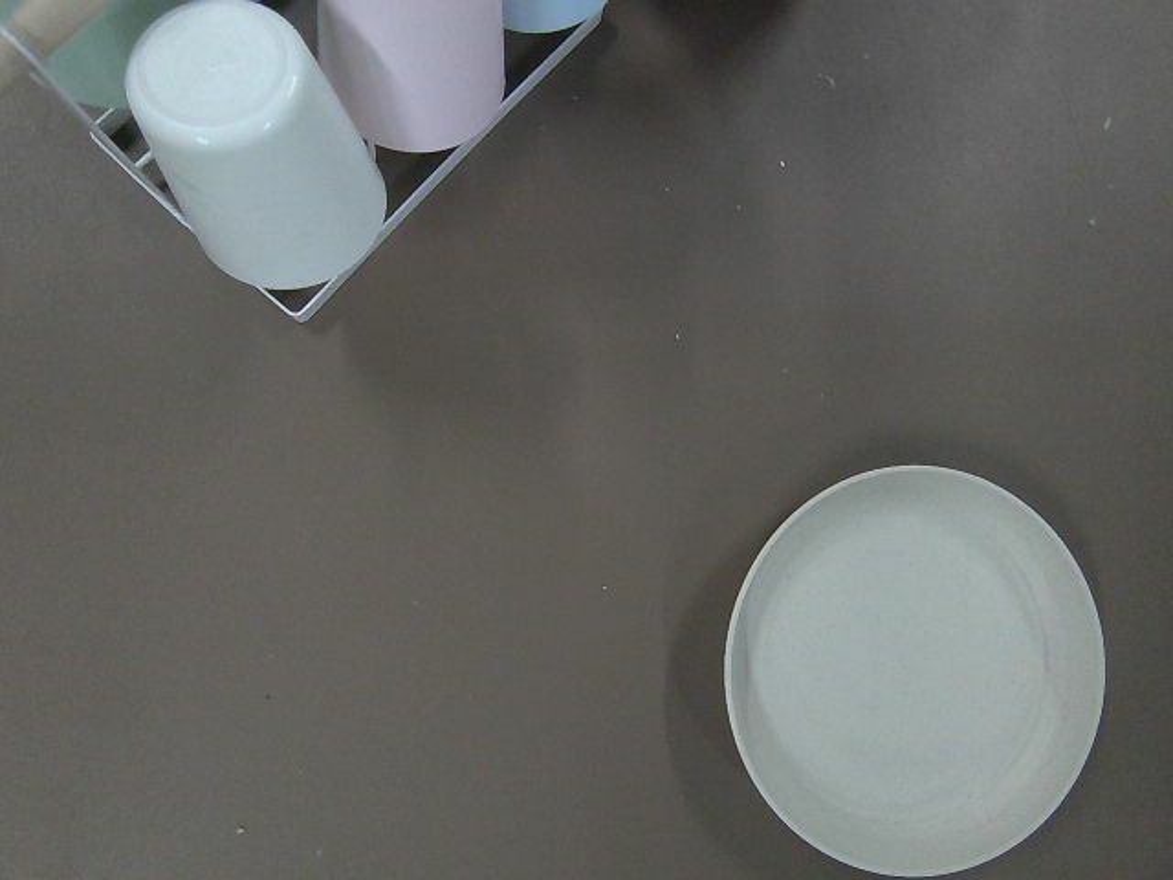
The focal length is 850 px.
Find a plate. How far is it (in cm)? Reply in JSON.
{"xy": [913, 649], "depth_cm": 44.5}
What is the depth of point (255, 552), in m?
0.410
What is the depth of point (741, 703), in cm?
42.7
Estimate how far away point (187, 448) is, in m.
0.410
